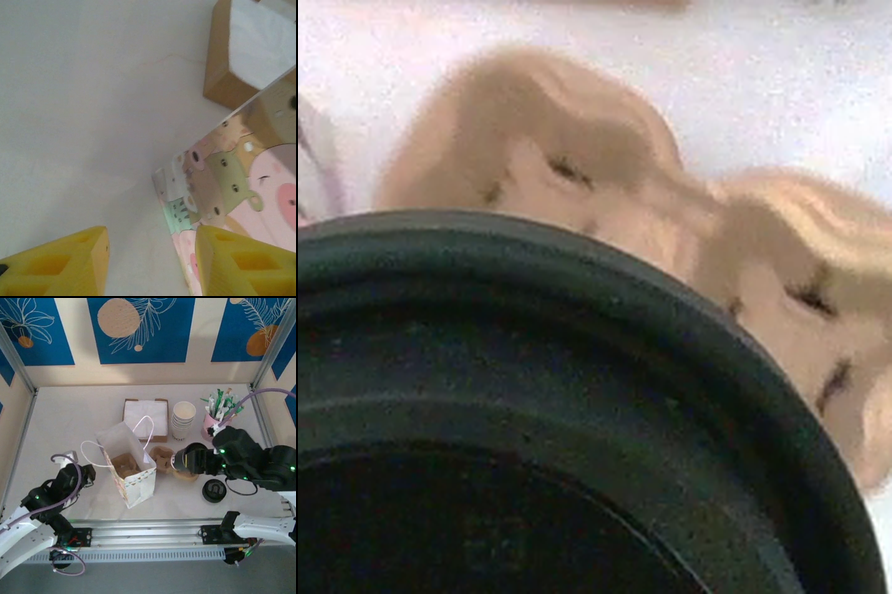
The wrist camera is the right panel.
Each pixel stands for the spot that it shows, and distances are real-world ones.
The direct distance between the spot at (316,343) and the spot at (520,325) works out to 1.7 cm.
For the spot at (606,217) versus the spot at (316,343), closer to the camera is the spot at (316,343).
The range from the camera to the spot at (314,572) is 7.3 cm.
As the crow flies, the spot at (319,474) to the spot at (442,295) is 1.8 cm.
